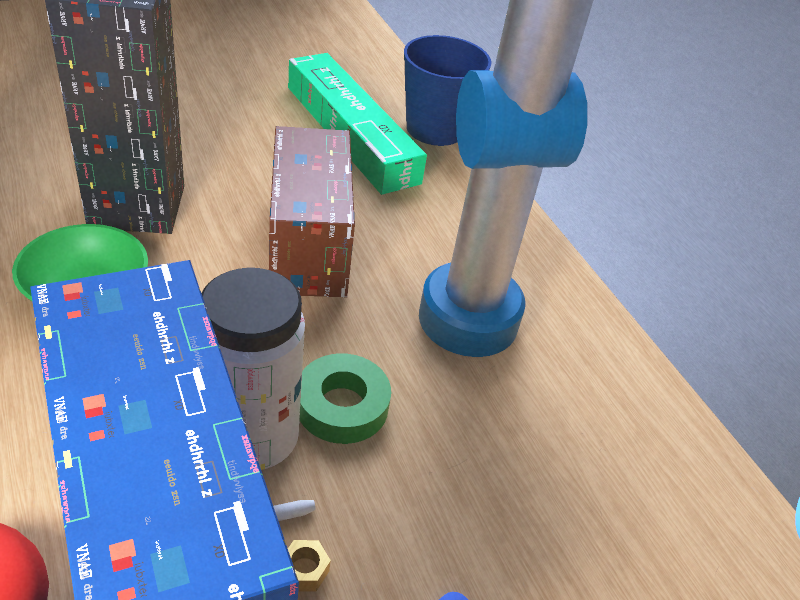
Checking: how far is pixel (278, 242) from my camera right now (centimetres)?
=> 62.0cm
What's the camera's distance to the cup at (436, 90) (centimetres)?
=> 78.9cm
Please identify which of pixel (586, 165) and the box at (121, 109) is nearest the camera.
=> the box at (121, 109)
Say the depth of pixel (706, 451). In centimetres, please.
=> 59.6cm
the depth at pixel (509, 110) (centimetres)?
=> 49.8cm
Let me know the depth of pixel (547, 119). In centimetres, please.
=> 50.5cm
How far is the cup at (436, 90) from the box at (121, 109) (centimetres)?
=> 30.6cm
